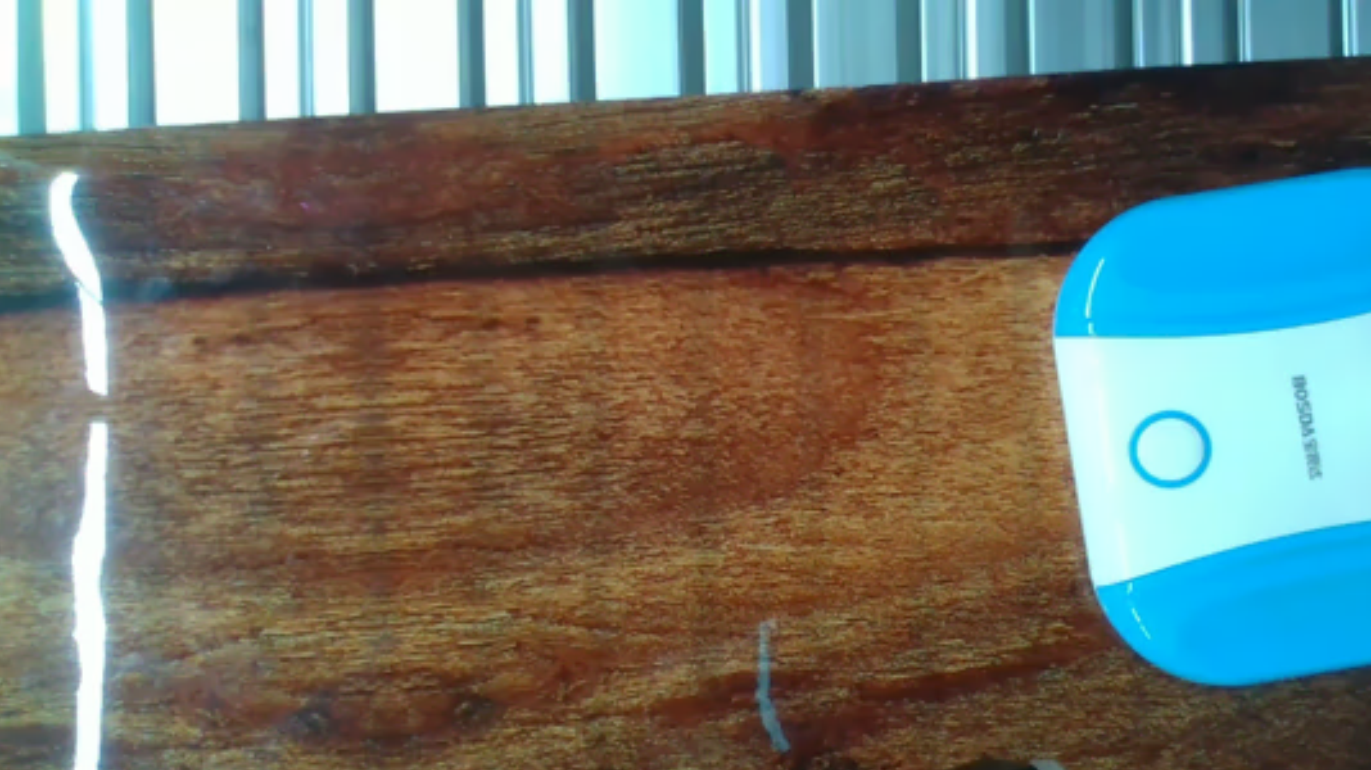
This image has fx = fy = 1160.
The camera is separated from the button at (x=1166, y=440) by 0.398 m.
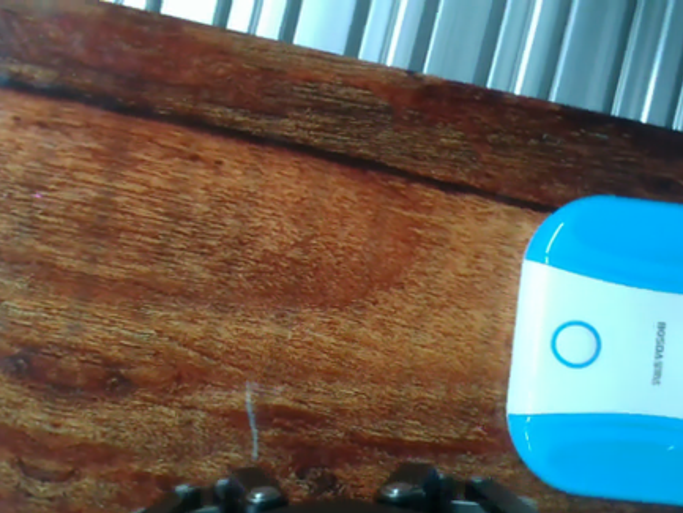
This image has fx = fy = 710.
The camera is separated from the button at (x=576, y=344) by 0.402 m.
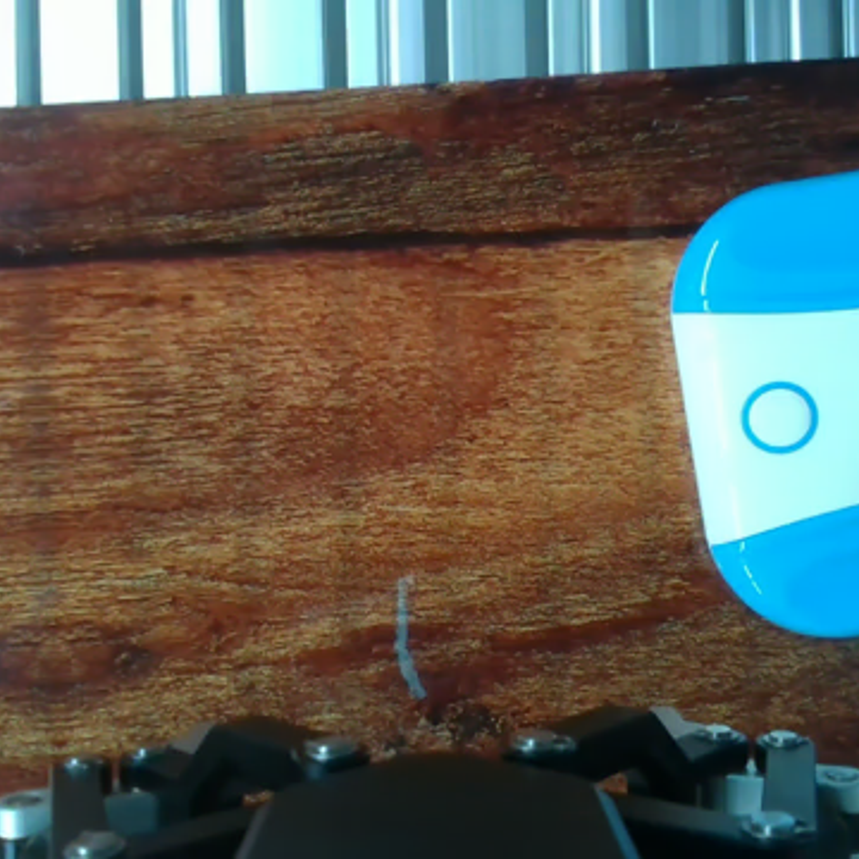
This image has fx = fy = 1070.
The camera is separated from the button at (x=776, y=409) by 0.398 m.
